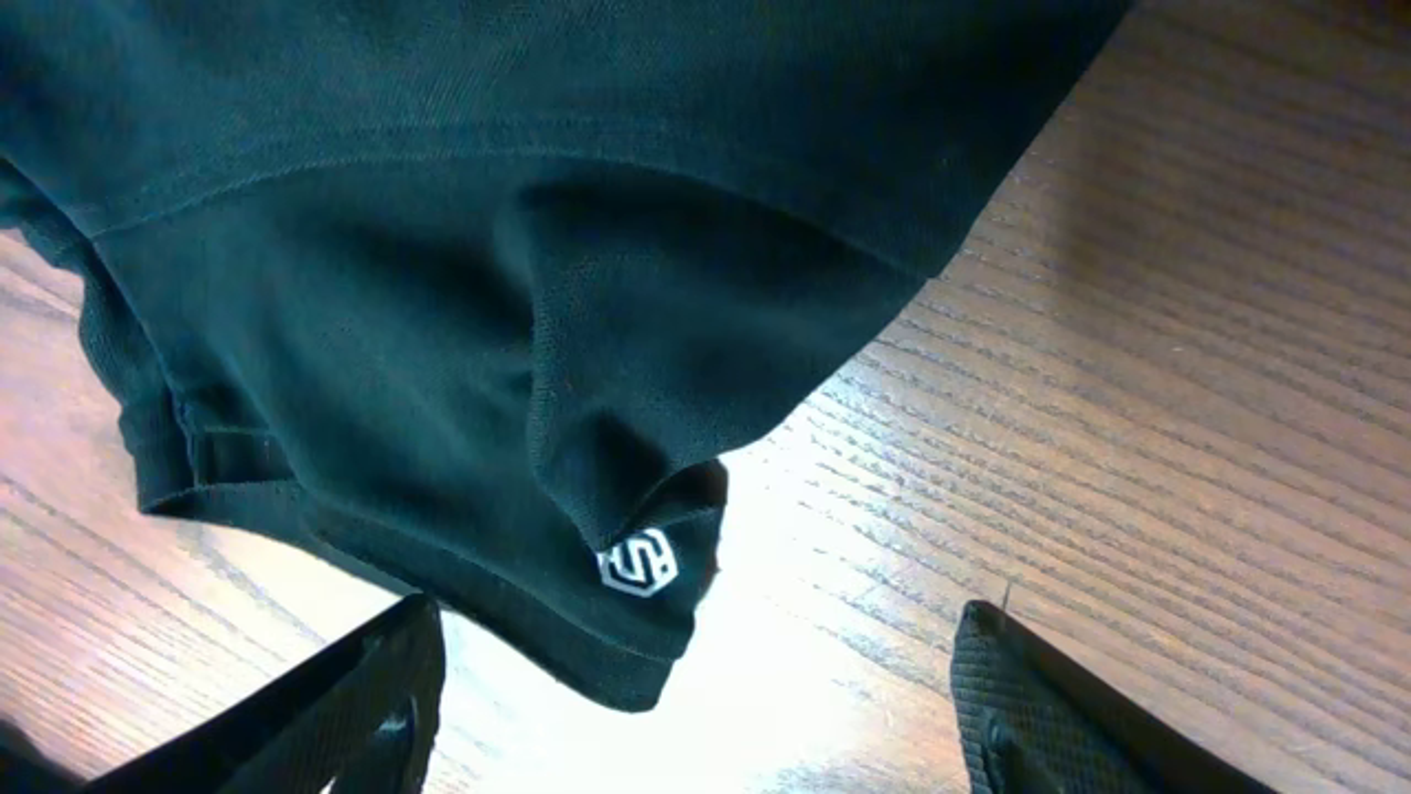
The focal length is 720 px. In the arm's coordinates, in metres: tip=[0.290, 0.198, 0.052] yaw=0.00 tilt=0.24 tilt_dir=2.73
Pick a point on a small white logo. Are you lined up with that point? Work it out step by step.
Small white logo: at (638, 567)
Going straight down, the gripper lands at: (764, 458)
Error right in the picture ≈ -0.026 m
Error up in the picture ≈ -0.026 m
Picture right, in the arm's axes = (cos(yaw), sin(yaw)) = (cos(0.00), sin(0.00)) = (1.000, 0.000)
Picture up, in the arm's axes = (-sin(yaw), cos(yaw)) = (0.000, 1.000)
Move = error right × picture right + error up × picture up = -0.026 × (1.000, 0.000) + (-0.026) × (0.000, 1.000) = (-0.026, -0.026) m
Target = tip + move = (0.290, 0.198) + (-0.026, -0.026) = (0.264, 0.172) m
Distance to move = √((-0.026)² + (-0.026)²) = 0.037 m
Lined up (within 0.02 m)? 0.037 ≥ 0.02, so no
